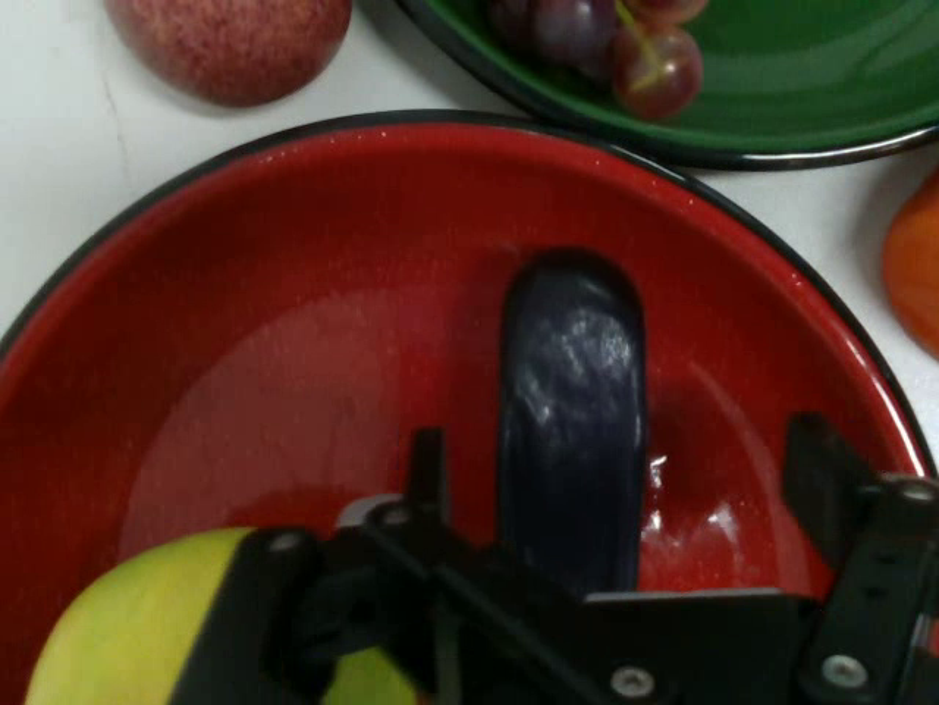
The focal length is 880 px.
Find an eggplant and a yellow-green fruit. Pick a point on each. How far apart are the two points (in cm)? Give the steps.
Eggplant: pixel (572, 398), depth ≈ 19.8 cm
Yellow-green fruit: pixel (125, 624), depth ≈ 17.2 cm
Difference in the image plane ≈ 9.8 cm
Depth difference = 19.8 - 17.2 = 2.6 cm
Distance = √(difference in the image plane² + depth difference²) = √(9.8² + 2.6²) = 10.1 cm
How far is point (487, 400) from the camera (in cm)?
23.1
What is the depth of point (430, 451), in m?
0.17
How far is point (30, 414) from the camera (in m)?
0.21
